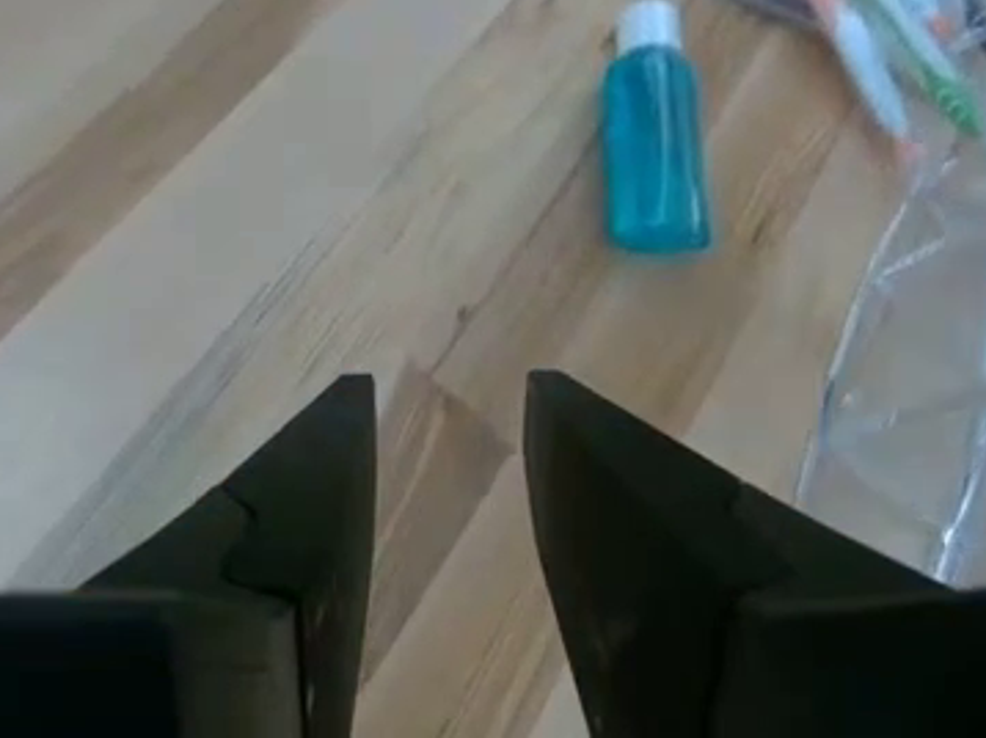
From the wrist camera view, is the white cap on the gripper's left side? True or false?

false

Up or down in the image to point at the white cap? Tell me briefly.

That's a move up.

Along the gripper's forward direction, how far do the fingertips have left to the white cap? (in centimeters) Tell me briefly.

22.6 cm more.

